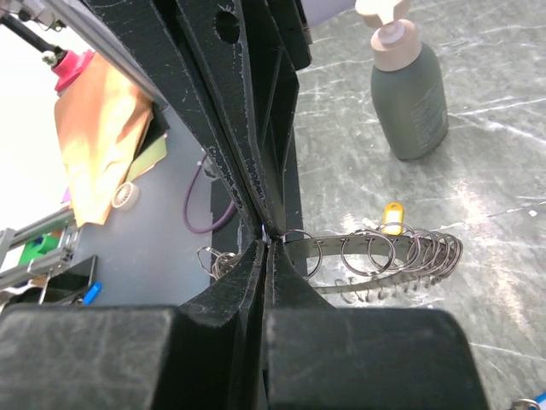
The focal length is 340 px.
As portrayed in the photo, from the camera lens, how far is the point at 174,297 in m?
0.521

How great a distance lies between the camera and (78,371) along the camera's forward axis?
0.030m

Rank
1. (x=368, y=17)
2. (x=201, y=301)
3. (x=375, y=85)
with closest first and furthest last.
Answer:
(x=201, y=301) < (x=368, y=17) < (x=375, y=85)

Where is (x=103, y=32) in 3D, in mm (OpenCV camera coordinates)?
(-361, -350, 682)

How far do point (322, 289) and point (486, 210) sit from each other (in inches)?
8.10

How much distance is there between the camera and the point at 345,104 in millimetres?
541

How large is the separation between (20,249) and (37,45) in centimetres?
75.1

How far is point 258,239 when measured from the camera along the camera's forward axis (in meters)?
0.139

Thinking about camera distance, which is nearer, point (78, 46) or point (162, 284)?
point (162, 284)

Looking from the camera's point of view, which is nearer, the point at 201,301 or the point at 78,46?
the point at 201,301

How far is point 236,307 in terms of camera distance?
0.248 feet

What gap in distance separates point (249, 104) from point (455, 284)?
321 millimetres

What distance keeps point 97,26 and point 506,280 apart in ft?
2.650

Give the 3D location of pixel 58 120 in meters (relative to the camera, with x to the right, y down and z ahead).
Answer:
(-0.584, -0.217, 0.877)

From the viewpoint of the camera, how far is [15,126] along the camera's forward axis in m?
1.201

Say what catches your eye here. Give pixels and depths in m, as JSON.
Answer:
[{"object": "grey-green pump bottle", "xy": [409, 94], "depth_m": 0.348}]

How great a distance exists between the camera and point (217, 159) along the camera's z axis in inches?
4.95

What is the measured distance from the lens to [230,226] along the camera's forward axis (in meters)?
0.529
